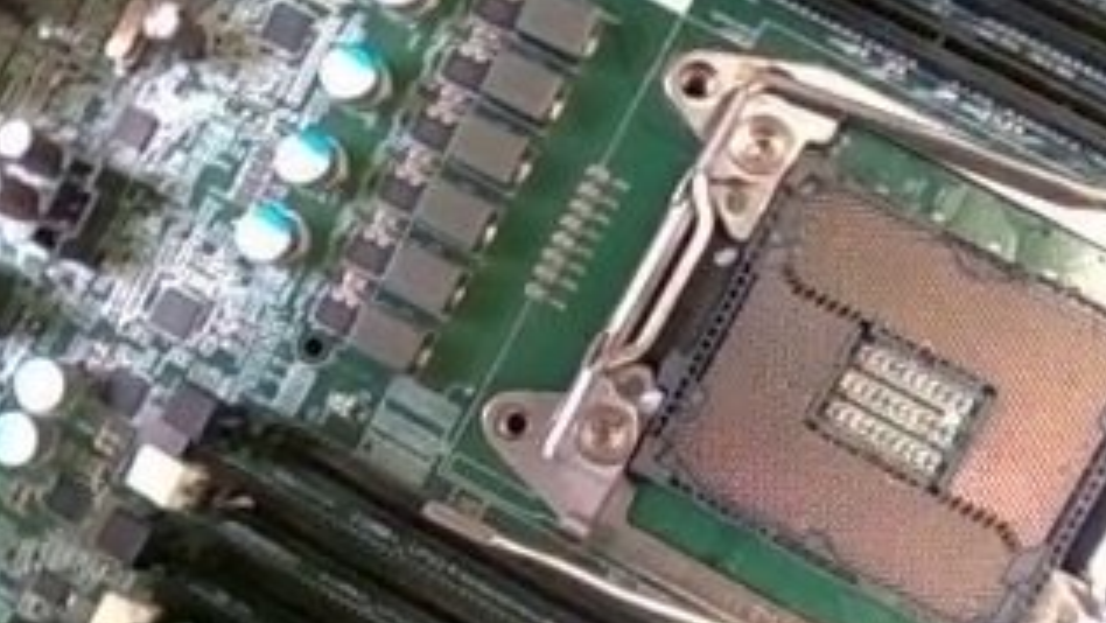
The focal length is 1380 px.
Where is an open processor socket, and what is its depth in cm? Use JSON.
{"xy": [890, 397], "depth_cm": 19.5}
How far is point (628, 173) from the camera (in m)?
0.201
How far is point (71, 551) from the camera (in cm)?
21.4
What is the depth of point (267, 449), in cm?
20.0
